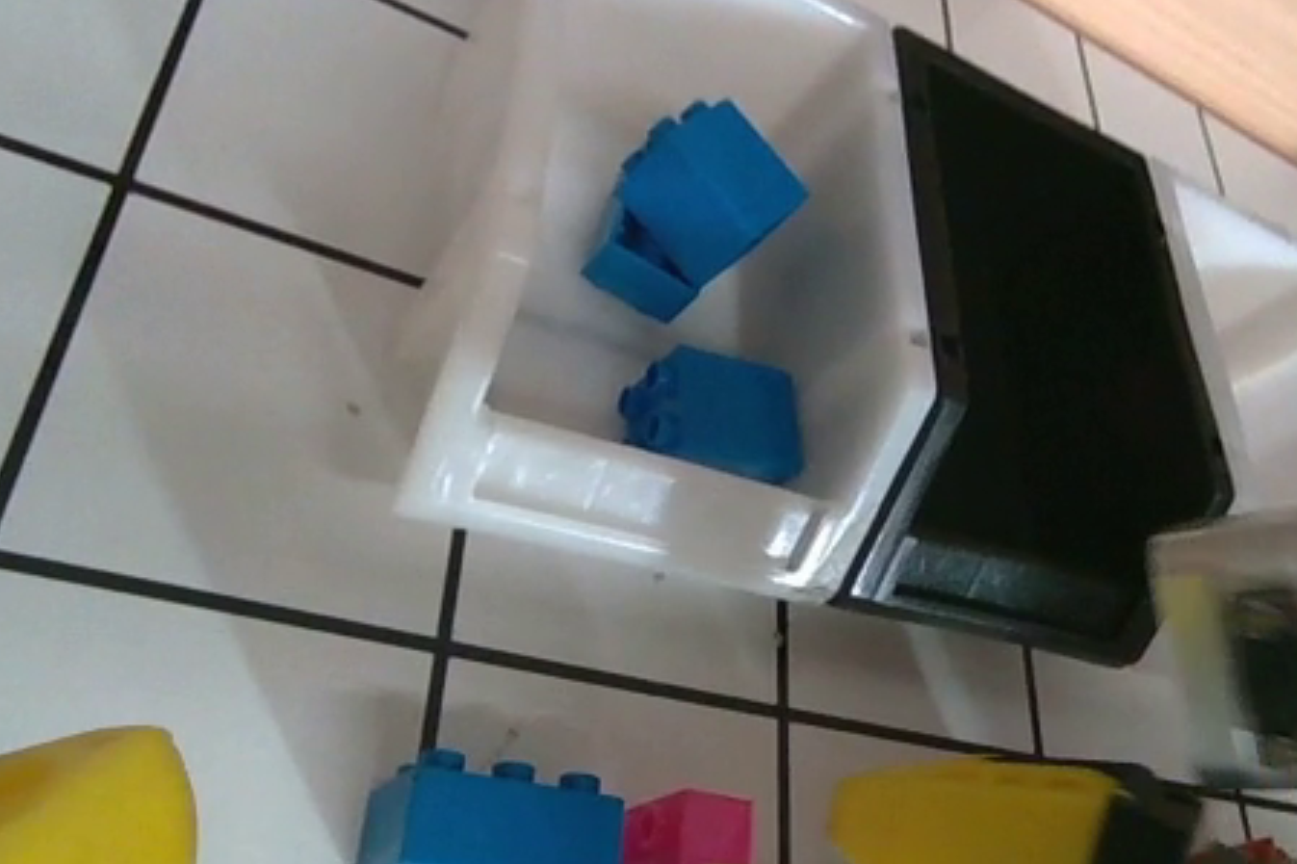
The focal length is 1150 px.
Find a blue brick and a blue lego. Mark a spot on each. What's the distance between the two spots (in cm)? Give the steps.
Blue brick: at (712, 189), depth ~ 31.9 cm
Blue lego: at (446, 830), depth ~ 22.7 cm
Offset in the image plane ~ 15.1 cm
Depth offset = 31.9 - 22.7 = 9.2 cm
Distance = sqrt(offset in the image plane**2 + depth offset**2) = sqrt(15.1**2 + 9.2**2) = 17.7 cm
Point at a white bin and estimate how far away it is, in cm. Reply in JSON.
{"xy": [619, 15], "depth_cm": 35.2}
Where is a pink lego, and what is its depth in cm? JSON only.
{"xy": [691, 830], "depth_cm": 25.6}
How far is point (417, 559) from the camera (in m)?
0.282
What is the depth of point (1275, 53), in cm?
64.4
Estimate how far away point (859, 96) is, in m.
0.354
